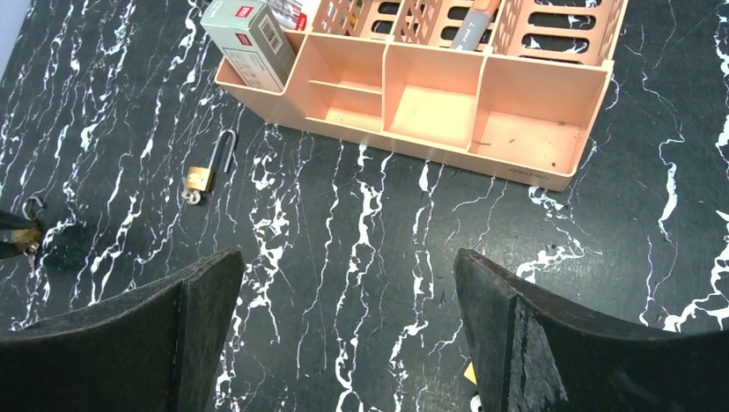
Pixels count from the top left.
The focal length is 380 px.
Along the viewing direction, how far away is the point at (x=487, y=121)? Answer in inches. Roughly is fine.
14 in

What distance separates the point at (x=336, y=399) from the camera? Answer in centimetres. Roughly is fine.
35 cm

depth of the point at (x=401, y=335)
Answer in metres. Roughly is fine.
0.34 m

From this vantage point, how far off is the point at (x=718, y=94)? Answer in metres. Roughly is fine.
0.30 m

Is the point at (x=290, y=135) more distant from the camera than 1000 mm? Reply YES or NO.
NO

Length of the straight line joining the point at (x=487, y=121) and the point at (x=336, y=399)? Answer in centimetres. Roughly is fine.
29 cm

